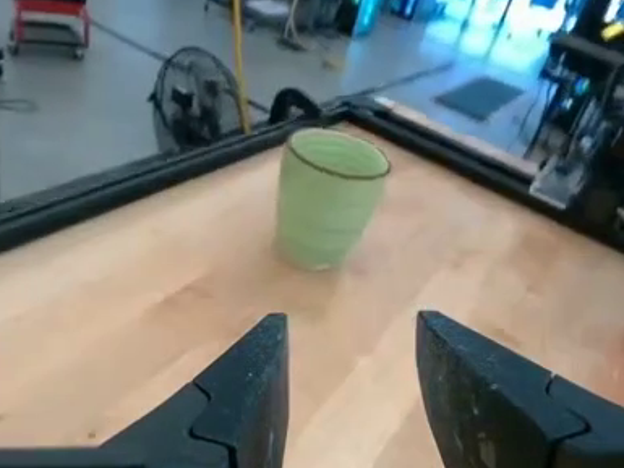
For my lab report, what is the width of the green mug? Somewhere near 77 mm.
